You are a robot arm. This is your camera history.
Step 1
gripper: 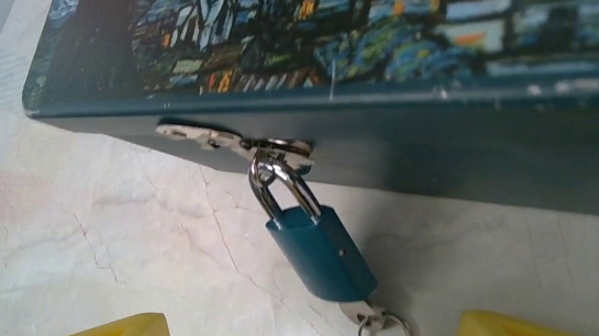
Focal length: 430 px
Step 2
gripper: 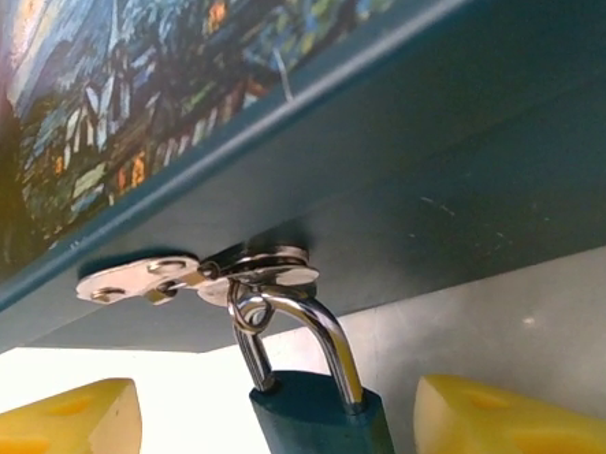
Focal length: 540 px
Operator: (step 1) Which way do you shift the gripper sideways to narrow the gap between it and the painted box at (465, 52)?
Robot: Right
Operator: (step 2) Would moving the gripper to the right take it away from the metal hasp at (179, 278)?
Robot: Yes
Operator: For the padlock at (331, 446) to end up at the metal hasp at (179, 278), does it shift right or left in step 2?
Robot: Left
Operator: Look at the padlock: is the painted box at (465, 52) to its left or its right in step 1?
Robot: Right
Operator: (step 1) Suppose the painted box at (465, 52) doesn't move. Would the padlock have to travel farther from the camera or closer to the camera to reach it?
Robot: Closer
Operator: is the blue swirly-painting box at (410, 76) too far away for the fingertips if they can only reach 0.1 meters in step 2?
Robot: No
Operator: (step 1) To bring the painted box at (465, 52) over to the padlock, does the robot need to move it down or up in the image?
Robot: Down
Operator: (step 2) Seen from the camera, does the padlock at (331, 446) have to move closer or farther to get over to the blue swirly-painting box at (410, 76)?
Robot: Closer
